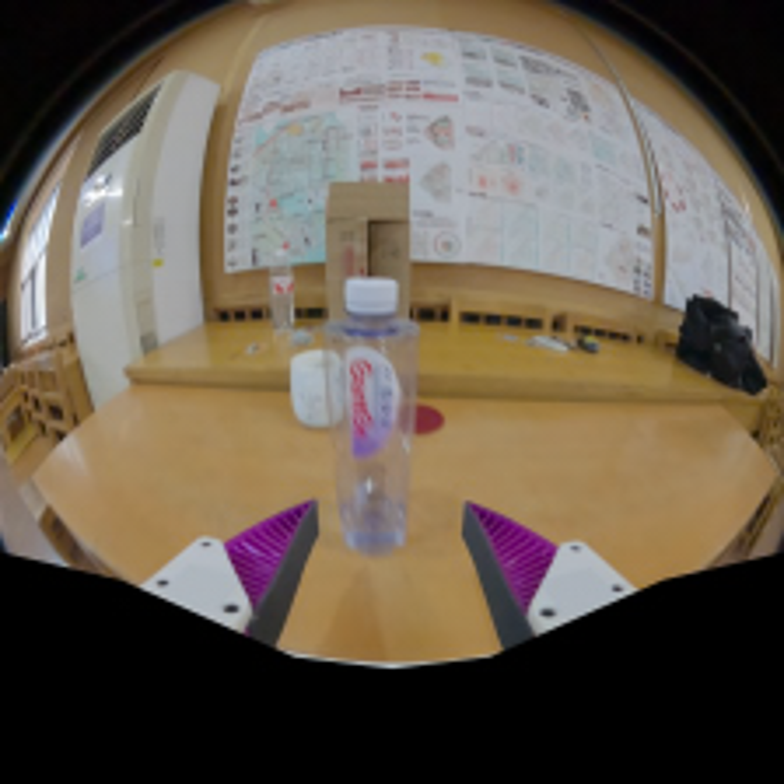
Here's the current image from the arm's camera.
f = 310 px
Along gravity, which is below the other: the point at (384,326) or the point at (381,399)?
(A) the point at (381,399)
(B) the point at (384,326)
A
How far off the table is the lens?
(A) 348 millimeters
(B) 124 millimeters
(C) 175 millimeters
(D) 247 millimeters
D
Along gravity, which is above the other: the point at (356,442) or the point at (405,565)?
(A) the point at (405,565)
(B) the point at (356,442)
B
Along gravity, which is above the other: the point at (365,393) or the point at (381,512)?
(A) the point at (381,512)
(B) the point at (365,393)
B
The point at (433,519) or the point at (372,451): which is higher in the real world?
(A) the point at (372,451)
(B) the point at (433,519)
A
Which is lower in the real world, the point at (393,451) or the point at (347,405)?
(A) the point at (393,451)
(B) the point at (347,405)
A
